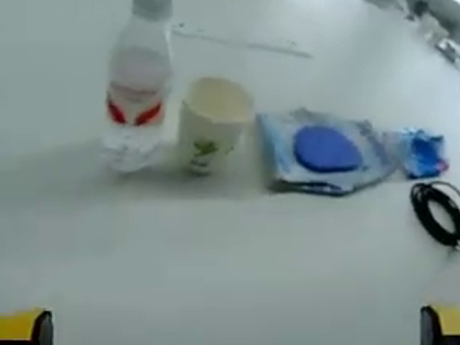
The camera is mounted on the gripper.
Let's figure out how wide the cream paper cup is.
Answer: 6.0 cm
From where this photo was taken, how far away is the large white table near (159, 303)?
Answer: 25.5 cm
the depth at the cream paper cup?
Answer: 29.3 cm
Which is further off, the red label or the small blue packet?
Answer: the small blue packet
